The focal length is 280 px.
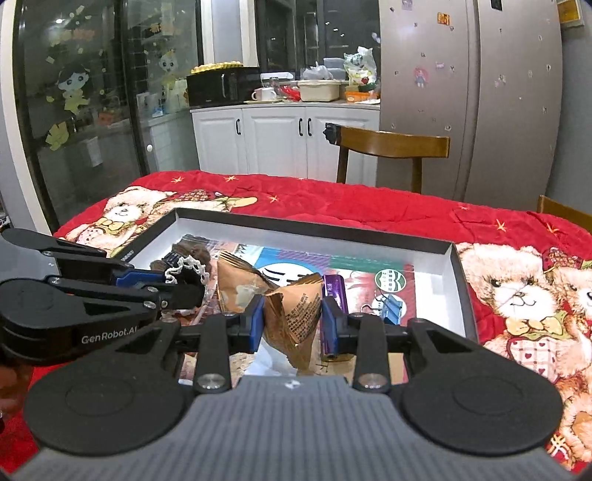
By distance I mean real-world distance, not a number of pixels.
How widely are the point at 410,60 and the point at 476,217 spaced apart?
938 mm

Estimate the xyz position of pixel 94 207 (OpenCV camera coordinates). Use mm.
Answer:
(-390, -56, 438)

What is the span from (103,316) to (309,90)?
173.3 centimetres

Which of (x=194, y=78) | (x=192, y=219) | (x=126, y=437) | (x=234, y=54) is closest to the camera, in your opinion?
(x=126, y=437)

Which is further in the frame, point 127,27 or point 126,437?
point 127,27

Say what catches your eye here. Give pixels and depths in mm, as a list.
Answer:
- crinkled brown packet [294, 315]: 134 mm
- shallow black tray [461, 282]: 196 mm

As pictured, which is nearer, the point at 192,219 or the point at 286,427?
the point at 286,427

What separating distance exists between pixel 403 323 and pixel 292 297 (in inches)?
4.51

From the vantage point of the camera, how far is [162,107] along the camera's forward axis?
5.605ft

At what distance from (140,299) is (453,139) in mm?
1275

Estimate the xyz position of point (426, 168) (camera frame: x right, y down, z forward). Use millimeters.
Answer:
(613, -311, 1145)

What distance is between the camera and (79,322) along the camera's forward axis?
0.08 meters

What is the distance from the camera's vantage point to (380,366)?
63 millimetres

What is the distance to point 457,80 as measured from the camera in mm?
874

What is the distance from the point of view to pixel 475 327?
5.98 inches

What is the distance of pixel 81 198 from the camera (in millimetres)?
1281

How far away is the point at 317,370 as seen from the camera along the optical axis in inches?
6.61

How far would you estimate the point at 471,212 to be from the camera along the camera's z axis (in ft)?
1.17
